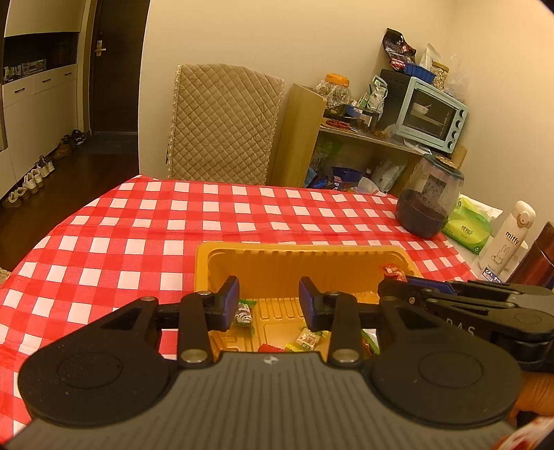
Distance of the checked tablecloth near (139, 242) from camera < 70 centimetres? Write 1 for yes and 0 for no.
1
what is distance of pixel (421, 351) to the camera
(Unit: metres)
From the viewpoint of this photo, pixel (421, 351) is 0.054 metres away.
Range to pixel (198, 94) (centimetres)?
The distance from the camera to pixel (198, 94) is 87.0 centimetres.
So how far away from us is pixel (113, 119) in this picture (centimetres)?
Looking through the camera, pixel (113, 119) is about 236.9 centimetres away.
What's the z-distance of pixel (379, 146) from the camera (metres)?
Seen from the camera, pixel (379, 146) lies at a depth of 1.303 metres.
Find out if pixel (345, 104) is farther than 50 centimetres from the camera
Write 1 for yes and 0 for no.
1
